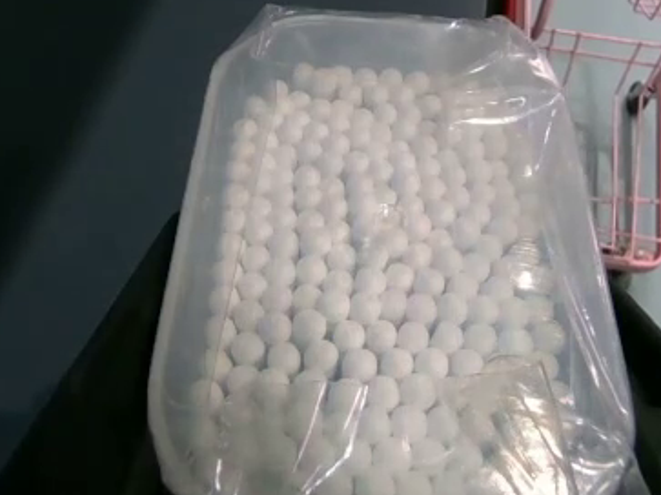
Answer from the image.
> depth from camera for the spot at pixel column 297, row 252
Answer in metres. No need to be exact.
0.10
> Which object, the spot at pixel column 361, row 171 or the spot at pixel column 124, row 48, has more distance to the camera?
spot at pixel column 124, row 48
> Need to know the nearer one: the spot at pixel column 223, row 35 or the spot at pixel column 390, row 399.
spot at pixel column 390, row 399
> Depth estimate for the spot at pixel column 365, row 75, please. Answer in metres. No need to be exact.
0.11
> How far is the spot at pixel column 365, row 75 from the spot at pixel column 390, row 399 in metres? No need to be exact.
0.06
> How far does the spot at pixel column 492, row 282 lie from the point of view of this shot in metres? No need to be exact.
0.09
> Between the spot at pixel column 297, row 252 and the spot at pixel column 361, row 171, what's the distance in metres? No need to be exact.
0.02
